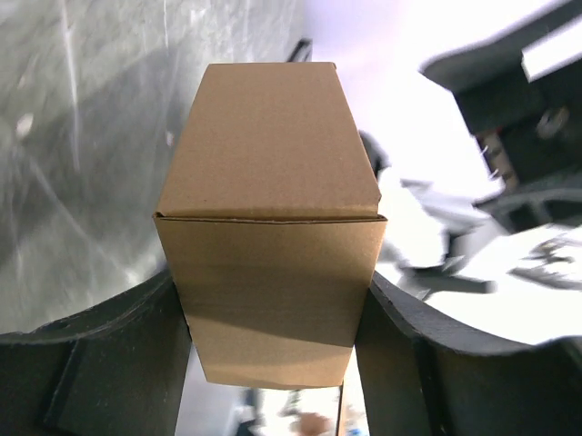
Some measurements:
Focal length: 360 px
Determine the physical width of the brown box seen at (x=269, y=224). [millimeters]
about 60 mm
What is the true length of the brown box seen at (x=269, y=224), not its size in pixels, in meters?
about 0.146 m
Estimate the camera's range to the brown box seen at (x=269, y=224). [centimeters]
about 9.4 cm
